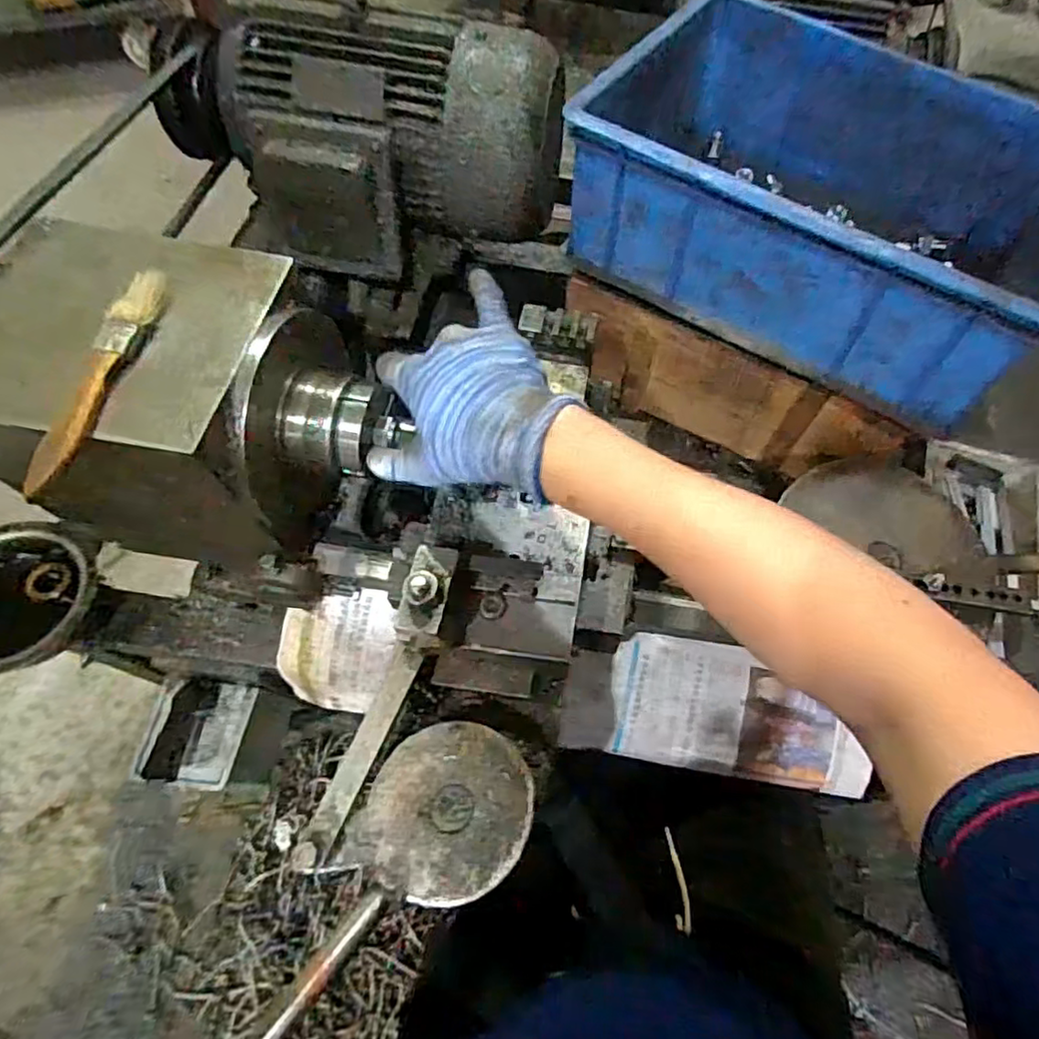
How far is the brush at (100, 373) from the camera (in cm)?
35.9
